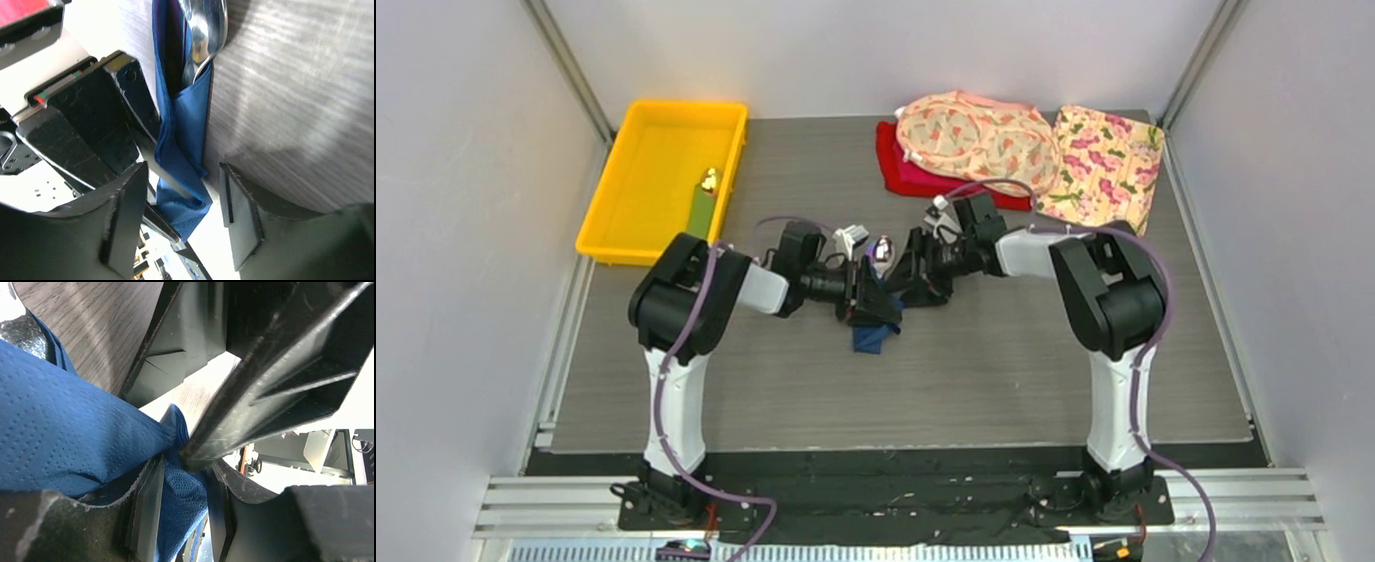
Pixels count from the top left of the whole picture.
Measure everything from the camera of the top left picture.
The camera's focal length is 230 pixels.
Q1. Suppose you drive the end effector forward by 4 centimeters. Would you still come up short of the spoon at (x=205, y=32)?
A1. No

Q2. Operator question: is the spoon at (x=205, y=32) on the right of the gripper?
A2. Yes

